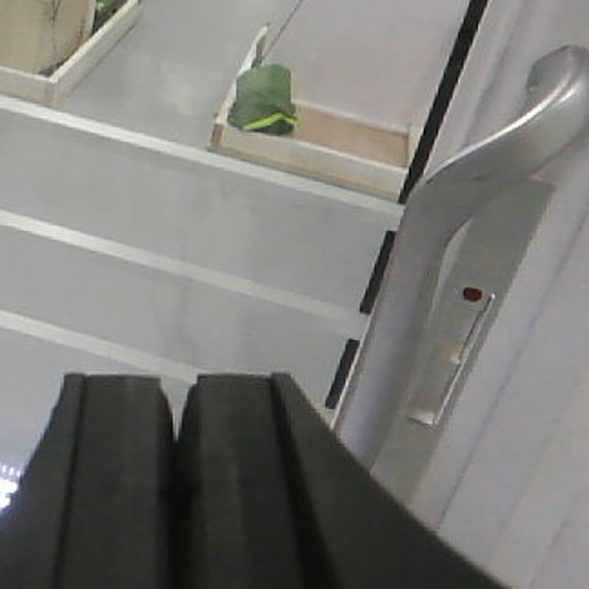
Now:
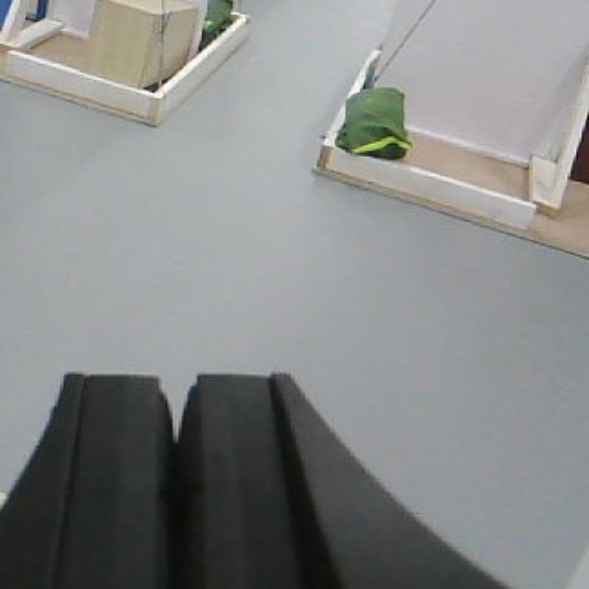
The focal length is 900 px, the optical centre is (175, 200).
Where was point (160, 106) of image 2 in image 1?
[56, 90]
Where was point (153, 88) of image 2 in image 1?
[48, 72]
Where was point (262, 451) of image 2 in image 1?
on the gripper
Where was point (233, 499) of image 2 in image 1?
on the gripper
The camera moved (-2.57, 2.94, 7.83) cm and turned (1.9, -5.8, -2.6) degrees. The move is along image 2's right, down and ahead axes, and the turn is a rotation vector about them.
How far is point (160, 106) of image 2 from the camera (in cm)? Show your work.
Same point in image 1: (56, 90)
Lens distortion: small
Without the rotation = (56, 90) rotated by (-1.9, 5.8, 2.6) degrees = (152, 118)
Parallax in y = 118 - 106 = 12 px
Pixels from centre = 118 - 200 = -82 px
Depth = (focal length * move down - pixels from centre * move ahead) / parallax = (900 * 2.94 - (-82) * 7.83) / 12 = (2646 - (-642.06)) / 12 = 3288.06 / 12 = 274.0 cm
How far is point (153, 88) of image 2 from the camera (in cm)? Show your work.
Same point in image 1: (48, 72)
Lens distortion: small
Without the rotation = (48, 72) rotated by (-1.9, 5.8, 2.6) degrees = (145, 100)
Parallax in y = 100 - 88 = 12 px
Pixels from centre = 100 - 200 = -100 px
Depth = (focal length * move down - pixels from centre * move ahead) / parallax = (900 * 2.94 - (-100) * 7.83) / 12 = (2646 - (-783)) / 12 = 3429 / 12 = 285.8 cm
